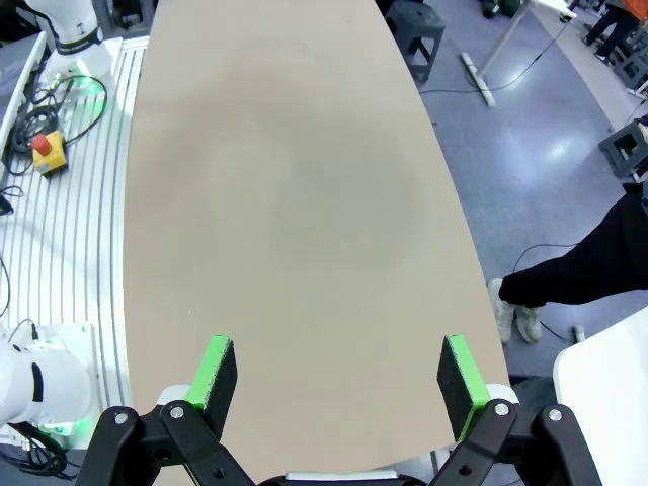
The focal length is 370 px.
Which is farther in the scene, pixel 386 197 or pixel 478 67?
pixel 478 67

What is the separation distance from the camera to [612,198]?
206.9cm

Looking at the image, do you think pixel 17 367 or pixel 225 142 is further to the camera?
pixel 225 142

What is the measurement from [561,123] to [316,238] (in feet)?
8.51

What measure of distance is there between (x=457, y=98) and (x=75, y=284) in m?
2.21

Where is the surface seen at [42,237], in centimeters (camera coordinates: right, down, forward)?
(-61.5, -2.9, 63.0)

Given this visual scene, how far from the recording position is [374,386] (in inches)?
20.50

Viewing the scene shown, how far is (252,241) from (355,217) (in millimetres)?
176

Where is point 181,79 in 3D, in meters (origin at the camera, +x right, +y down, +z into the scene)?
(-0.293, -0.350, 0.656)

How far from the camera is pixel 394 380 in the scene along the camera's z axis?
1.735ft

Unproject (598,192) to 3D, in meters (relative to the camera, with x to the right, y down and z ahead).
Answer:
(1.928, -0.406, 2.055)

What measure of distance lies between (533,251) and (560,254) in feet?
0.72

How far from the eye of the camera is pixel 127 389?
57.0 cm

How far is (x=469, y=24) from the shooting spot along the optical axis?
2454mm

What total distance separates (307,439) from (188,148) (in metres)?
0.52

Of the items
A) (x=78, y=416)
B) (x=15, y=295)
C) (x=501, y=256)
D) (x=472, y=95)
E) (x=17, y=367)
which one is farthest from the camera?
(x=472, y=95)

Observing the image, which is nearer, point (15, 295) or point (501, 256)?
point (15, 295)

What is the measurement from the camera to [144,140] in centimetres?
59.4

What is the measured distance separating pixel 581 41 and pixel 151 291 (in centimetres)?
474.7

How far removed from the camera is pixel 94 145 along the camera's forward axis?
724 mm

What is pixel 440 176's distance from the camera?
0.68 m

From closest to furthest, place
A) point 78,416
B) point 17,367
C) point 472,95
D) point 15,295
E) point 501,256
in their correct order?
point 17,367, point 78,416, point 15,295, point 501,256, point 472,95

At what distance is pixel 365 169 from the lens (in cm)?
65.0
